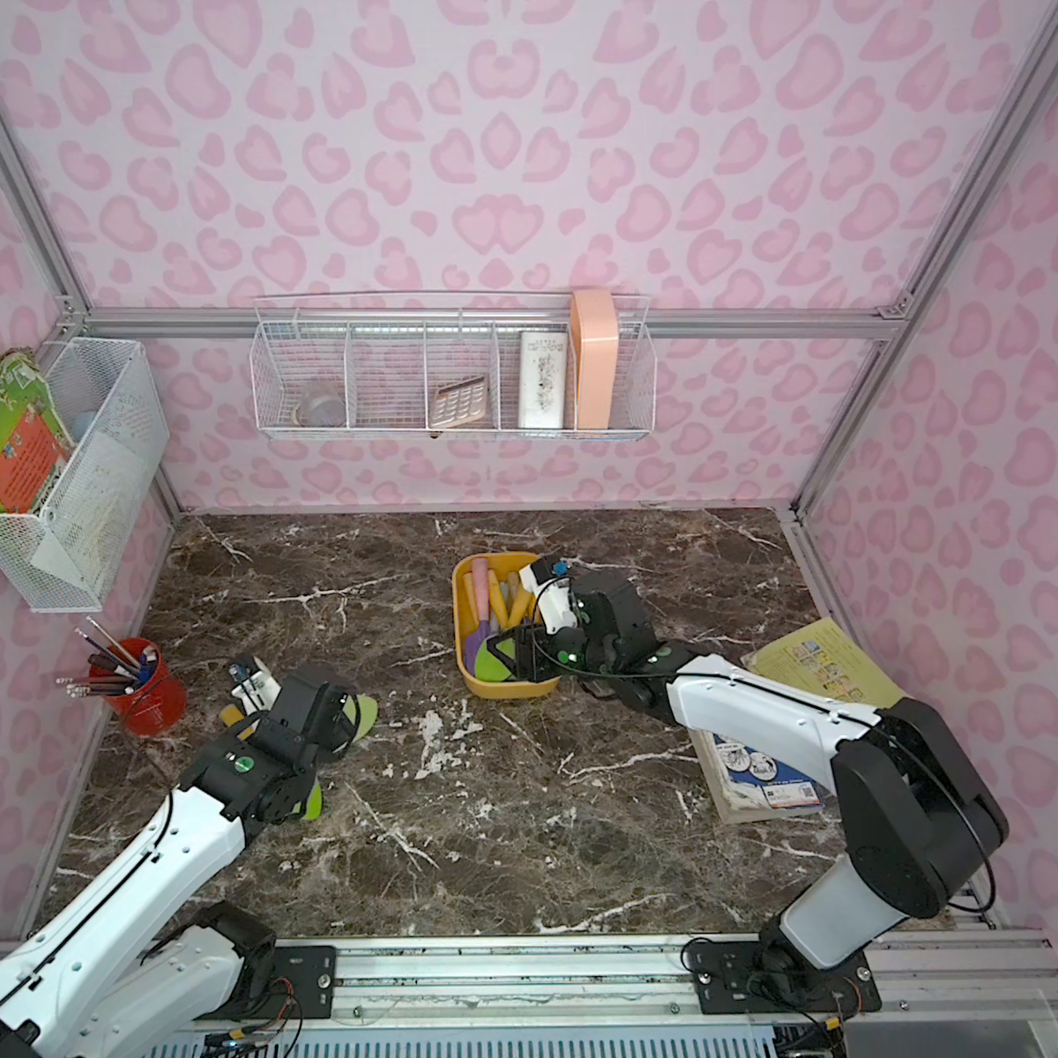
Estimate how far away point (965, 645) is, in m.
0.90
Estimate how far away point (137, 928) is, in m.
0.46
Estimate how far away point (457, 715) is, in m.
0.96
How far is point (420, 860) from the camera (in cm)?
83.8
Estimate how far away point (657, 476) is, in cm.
122.8
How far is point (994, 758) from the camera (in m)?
0.85
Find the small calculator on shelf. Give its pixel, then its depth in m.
(464, 400), 0.960 m
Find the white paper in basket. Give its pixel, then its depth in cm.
(99, 478), 87.1 cm
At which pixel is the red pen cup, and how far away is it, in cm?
(148, 696), 89.1 cm
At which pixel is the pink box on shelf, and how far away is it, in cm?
(597, 328), 82.8 cm
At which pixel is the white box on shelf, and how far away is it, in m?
(542, 355), 0.936 m
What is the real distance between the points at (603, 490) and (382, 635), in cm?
51.2
